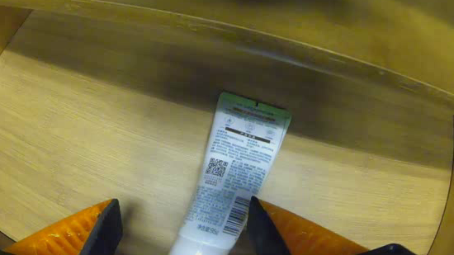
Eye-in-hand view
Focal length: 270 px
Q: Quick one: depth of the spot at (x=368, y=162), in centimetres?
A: 19.3 centimetres
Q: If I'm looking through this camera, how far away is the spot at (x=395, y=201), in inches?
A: 7.3 inches
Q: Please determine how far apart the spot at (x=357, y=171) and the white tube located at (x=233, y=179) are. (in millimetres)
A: 98 millimetres
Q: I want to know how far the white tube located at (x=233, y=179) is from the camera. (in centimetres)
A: 18.1 centimetres
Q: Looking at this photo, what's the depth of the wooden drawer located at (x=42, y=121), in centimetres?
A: 18.7 centimetres
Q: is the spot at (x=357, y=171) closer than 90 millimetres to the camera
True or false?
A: false
